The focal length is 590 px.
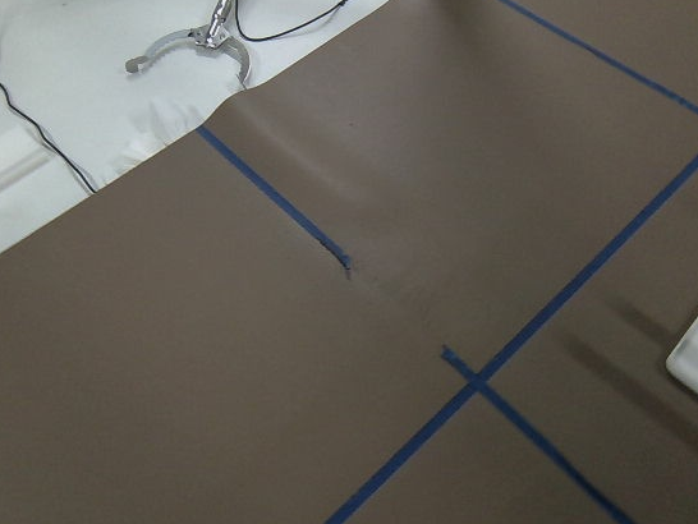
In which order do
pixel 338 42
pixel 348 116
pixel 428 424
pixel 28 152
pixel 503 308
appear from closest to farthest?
1. pixel 428 424
2. pixel 503 308
3. pixel 348 116
4. pixel 338 42
5. pixel 28 152

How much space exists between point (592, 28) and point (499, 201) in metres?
0.289

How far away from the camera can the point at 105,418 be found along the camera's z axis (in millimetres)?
488

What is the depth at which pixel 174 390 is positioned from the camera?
0.500m

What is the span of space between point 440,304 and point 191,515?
273 millimetres

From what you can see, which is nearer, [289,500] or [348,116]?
[289,500]

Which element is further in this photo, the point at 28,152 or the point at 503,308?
the point at 28,152

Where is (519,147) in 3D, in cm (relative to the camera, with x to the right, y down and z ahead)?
(17.9, -12.0, 63.2)

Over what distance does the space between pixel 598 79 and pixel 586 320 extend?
0.306 metres

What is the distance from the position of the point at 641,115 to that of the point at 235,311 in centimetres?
48.0

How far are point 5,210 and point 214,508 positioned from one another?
497 mm

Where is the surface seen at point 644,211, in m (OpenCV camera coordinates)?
(0.290, -0.049, 0.588)

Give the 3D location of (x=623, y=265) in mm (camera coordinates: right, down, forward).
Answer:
(255, 3, 557)

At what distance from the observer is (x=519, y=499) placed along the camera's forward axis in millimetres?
453

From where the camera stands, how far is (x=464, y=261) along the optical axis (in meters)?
0.562

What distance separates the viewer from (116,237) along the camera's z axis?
1.901 ft

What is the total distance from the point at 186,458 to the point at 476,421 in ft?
0.779

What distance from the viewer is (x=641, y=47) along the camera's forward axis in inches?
27.77

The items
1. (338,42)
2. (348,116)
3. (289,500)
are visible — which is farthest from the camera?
(338,42)

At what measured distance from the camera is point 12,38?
89.9cm

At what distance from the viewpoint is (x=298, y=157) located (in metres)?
0.628

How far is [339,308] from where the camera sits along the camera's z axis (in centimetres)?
53.8

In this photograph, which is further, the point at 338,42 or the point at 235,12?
the point at 235,12
